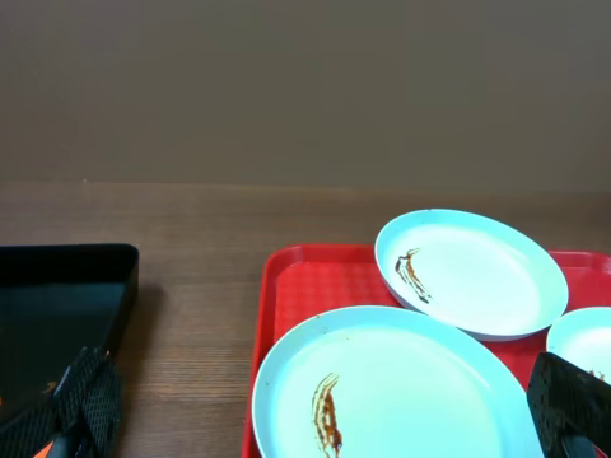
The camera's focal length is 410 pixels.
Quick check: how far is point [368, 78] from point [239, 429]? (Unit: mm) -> 460 mm.
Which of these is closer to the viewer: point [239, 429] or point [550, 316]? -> Point [239, 429].
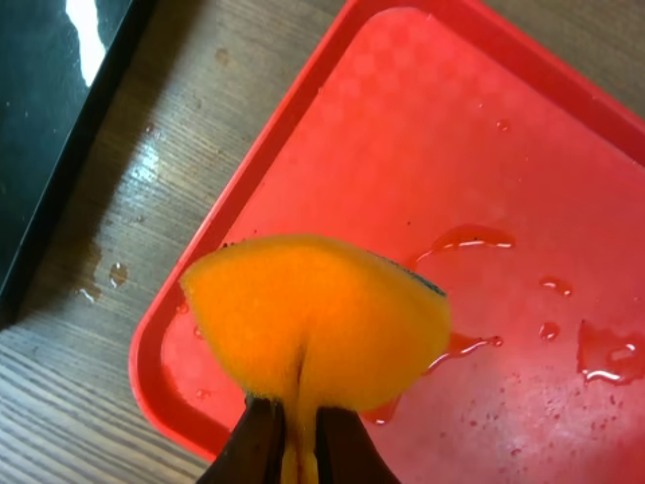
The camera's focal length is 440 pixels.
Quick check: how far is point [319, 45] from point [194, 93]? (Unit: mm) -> 76 mm.
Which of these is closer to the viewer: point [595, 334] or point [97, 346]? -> Point [97, 346].
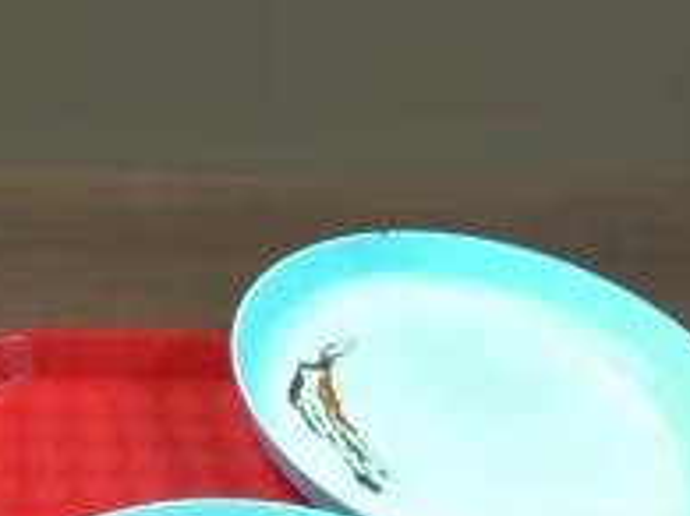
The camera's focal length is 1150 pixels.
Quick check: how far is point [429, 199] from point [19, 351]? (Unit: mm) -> 287 mm.
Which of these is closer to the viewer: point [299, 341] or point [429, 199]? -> Point [299, 341].
